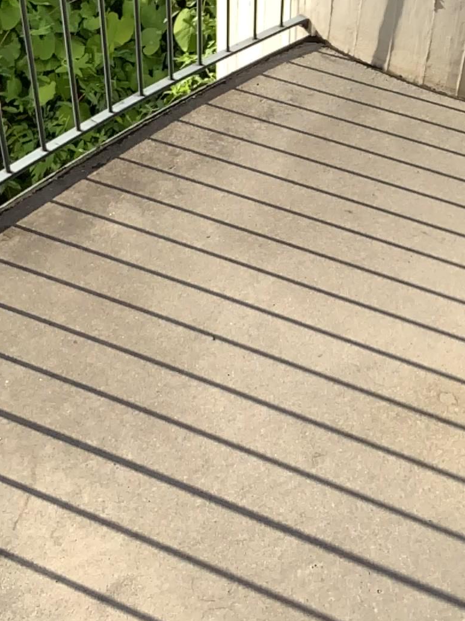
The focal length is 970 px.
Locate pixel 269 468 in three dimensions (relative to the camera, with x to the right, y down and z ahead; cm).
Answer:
(7, 30, 184)

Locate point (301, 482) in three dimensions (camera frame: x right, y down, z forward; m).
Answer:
(0.13, 0.32, 1.82)

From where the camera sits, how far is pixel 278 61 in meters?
3.06

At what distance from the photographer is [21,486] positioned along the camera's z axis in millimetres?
1798

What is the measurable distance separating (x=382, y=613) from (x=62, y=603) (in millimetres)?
523

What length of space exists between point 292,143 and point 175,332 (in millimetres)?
827

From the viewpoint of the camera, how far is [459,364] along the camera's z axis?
6.77 ft

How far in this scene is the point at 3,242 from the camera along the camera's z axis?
2.34 metres

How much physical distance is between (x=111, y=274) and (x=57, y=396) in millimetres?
389

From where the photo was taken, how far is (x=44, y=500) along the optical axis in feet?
5.84

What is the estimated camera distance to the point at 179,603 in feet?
5.34

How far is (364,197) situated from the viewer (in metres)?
2.51

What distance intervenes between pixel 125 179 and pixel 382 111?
0.83 metres

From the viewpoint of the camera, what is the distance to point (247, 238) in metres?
2.37

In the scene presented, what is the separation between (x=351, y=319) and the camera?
216 cm

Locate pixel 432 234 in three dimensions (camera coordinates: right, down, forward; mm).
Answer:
(504, -193, 2407)
